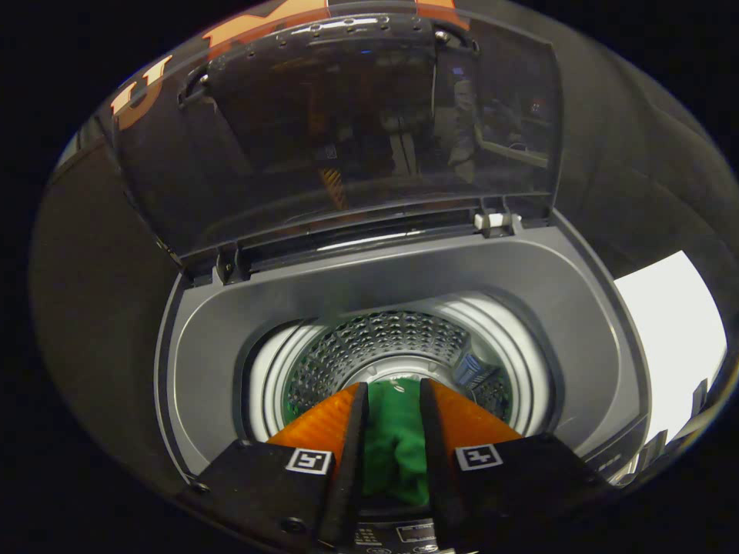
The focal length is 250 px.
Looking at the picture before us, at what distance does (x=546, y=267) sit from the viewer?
0.595 ft

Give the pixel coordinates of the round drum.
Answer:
(386, 338)

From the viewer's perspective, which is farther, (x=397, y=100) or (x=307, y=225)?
(x=307, y=225)

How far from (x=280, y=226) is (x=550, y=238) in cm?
24.2

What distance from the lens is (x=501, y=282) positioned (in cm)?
22.0

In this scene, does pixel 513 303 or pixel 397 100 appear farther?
pixel 513 303

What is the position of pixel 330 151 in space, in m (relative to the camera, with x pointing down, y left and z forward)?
(-0.112, 0.032, 0.172)

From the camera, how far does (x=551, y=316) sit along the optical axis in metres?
0.18

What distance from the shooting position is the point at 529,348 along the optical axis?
202 mm

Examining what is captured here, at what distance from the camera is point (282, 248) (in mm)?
222

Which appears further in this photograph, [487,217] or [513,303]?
[513,303]

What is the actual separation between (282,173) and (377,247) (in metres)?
0.11

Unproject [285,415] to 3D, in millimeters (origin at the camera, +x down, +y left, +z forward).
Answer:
(157, 88, 207)

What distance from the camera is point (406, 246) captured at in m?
0.20

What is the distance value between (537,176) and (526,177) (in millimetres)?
13

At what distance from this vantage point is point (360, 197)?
0.659 ft

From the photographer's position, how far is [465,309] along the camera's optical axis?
0.775 feet

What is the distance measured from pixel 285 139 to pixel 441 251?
163 mm
